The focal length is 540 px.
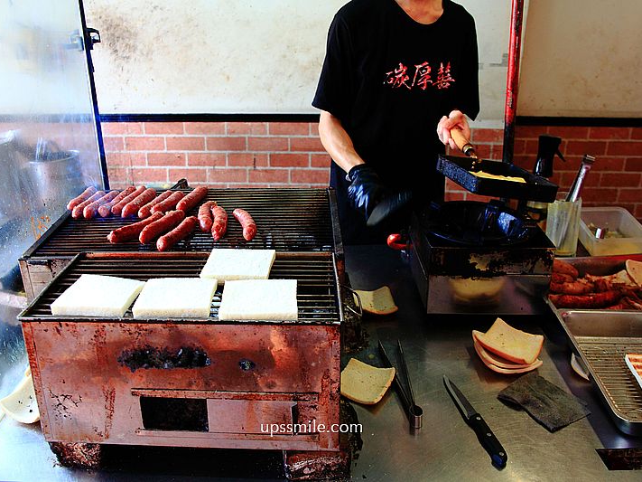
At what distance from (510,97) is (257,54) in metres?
1.89

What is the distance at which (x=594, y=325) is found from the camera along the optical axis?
2.06 meters

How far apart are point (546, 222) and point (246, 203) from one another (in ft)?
4.94

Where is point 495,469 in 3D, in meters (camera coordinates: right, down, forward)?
(0.46, 0.61, 1.45)

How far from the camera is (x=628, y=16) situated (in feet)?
12.9

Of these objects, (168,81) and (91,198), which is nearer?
(91,198)

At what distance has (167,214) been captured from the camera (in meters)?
2.10

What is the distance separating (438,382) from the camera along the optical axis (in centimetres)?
177

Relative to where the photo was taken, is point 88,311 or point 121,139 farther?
point 121,139

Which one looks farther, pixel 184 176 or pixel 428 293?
pixel 184 176

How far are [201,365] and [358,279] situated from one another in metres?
1.14

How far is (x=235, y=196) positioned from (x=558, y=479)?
1731 millimetres

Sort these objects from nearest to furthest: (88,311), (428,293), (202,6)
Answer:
(88,311) → (428,293) → (202,6)

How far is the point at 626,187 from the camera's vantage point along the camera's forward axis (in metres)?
4.37

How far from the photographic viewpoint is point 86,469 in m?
1.46

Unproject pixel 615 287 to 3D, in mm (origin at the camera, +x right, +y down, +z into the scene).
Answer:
(1238, 194, 2296)

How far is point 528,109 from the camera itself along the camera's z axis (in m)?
4.15

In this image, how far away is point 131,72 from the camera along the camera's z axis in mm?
4045

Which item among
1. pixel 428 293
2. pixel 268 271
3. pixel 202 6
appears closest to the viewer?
pixel 268 271

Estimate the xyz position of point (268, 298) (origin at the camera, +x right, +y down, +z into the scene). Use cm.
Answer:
(-14, 15, 142)

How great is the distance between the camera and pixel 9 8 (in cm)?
203

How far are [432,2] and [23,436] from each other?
2600 millimetres

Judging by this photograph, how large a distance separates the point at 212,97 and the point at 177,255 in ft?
8.38
